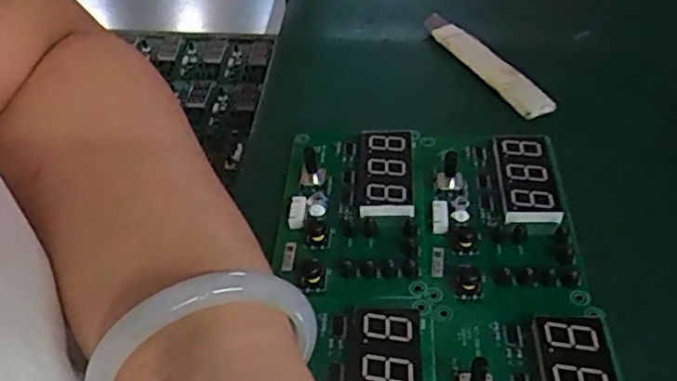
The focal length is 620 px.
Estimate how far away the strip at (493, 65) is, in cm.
42.2
